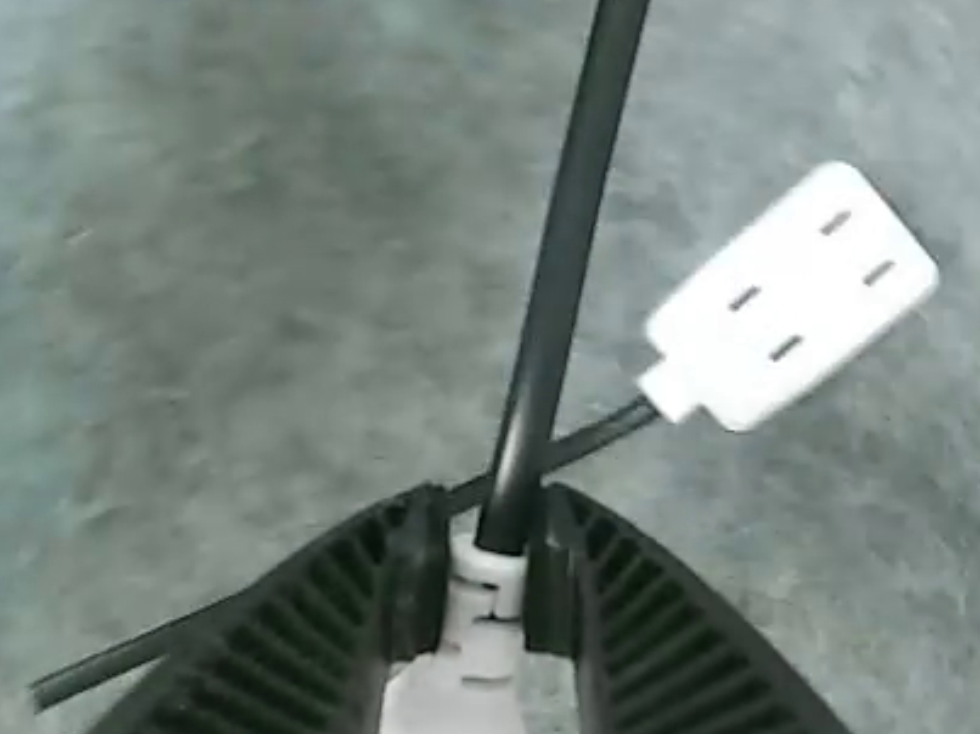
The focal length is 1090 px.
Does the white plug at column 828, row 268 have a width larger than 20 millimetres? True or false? True.
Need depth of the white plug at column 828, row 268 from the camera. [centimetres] 20.1
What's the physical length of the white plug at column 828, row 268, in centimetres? 5.8
